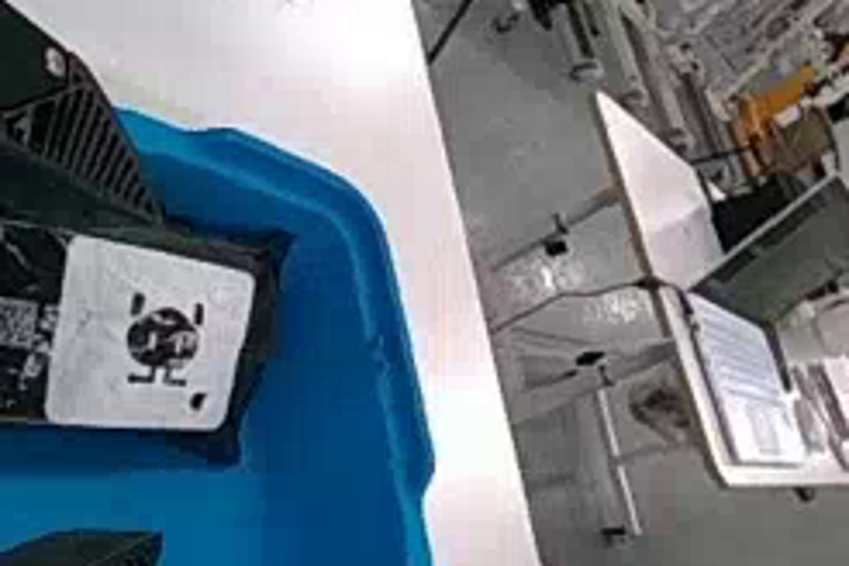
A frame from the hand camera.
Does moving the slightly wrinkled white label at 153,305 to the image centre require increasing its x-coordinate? Yes
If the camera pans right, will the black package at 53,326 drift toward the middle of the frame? No
